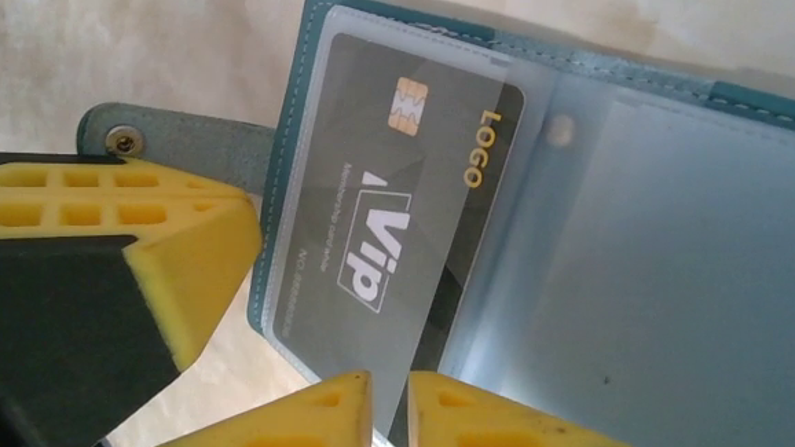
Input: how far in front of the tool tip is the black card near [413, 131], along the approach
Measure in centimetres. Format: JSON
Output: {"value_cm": 4.3}
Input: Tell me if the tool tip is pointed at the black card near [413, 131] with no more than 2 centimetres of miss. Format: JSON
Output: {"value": false}
